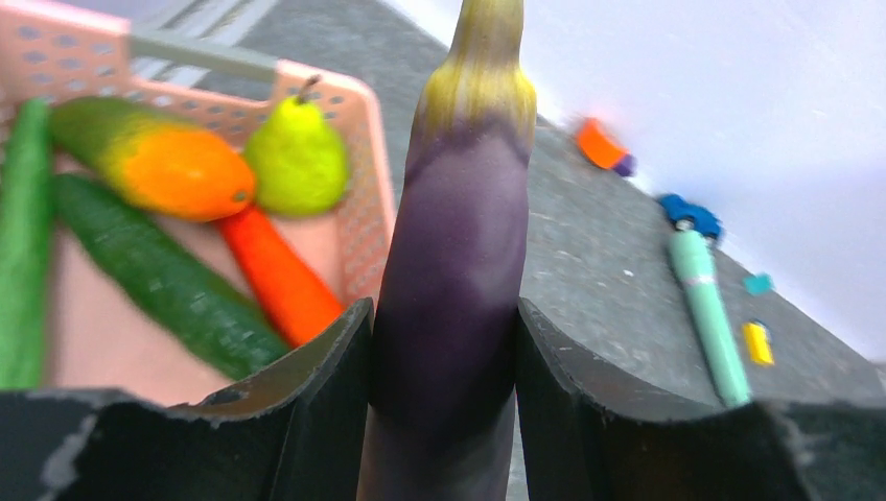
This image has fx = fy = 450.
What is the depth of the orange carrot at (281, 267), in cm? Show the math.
Actual span: about 3.4 cm
Edges: (252, 290), (298, 255)
Apparent span = sqrt((298 - 252)^2 + (290 - 255)^2) = 58 px
Distance from the camera = focal length * actual span / apparent span = 450 * 3.4 / 58 = 26.4 cm
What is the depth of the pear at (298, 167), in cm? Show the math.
Actual span: about 7.7 cm
Edges: (279, 102), (313, 215)
Apparent span = sqrt((313 - 279)^2 + (215 - 102)^2) = 118 px
Distance from the camera = focal length * actual span / apparent span = 450 * 7.7 / 118 = 29.4 cm
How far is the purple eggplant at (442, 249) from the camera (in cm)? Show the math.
Actual span: about 3.7 cm
Edges: (392, 245), (524, 258)
Apparent span = sqrt((524 - 392)^2 + (258 - 245)^2) = 133 px
Distance from the camera = focal length * actual span / apparent span = 450 * 3.7 / 133 = 12.5 cm
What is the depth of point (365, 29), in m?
0.465
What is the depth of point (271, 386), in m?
0.078
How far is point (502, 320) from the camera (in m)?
0.121
